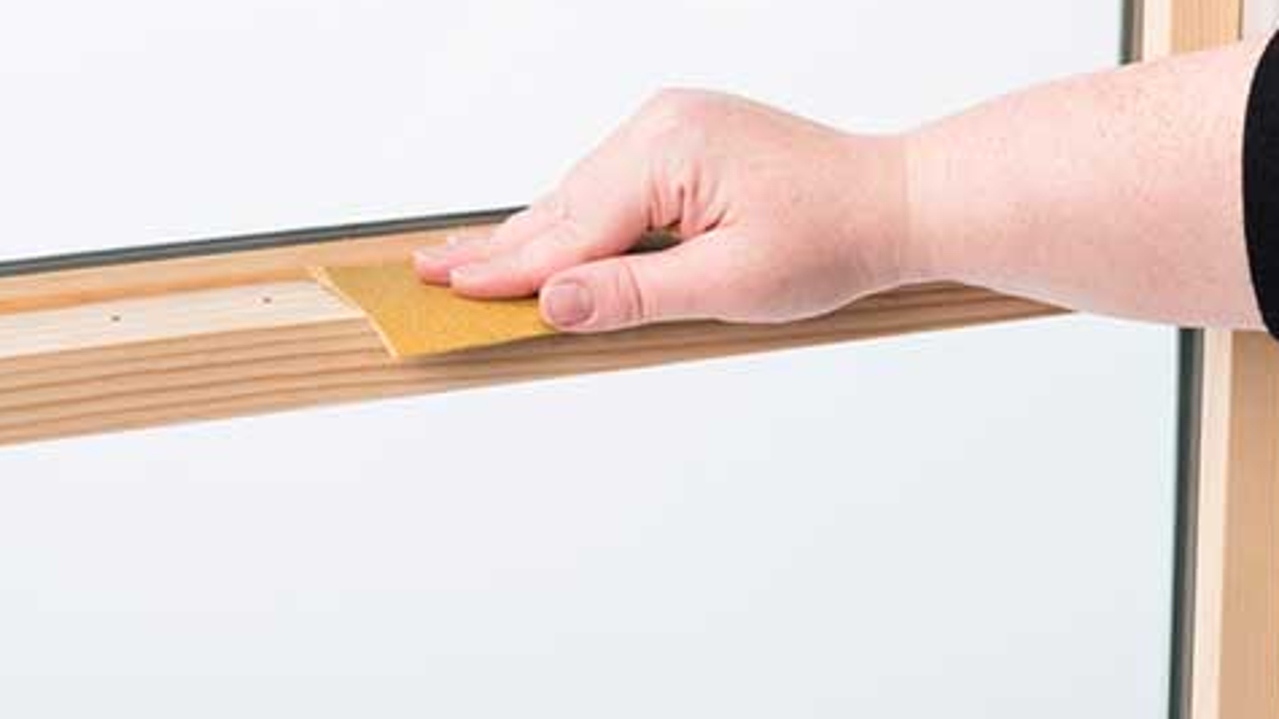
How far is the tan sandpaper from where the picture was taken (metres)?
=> 1.189
